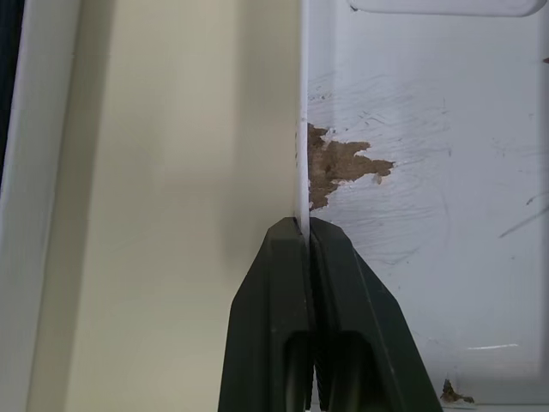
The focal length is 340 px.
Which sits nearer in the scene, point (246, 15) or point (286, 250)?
point (286, 250)

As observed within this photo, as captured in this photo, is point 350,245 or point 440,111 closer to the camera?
point 350,245

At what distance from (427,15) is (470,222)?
7.4 cm

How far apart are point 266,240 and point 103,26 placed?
0.328ft

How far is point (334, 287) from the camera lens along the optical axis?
0.07m

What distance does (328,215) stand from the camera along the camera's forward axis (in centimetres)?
11.1

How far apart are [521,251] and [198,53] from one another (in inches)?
5.19

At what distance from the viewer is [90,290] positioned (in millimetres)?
111

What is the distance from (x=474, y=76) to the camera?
4.66 inches

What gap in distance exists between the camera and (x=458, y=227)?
0.368ft

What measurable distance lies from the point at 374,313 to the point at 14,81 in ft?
0.39

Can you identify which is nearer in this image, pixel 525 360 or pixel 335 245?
pixel 335 245

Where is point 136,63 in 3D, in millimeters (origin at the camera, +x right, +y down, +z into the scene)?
(-47, -51, 119)

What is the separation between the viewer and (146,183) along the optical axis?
116 millimetres

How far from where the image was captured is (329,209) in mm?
111

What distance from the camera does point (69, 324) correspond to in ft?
0.36

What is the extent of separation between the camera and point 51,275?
110 millimetres

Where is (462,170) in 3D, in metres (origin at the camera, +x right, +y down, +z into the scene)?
(0.066, -0.012, 0.114)

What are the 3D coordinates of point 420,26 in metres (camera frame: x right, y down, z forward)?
(0.053, -0.064, 0.118)

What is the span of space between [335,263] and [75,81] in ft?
0.35
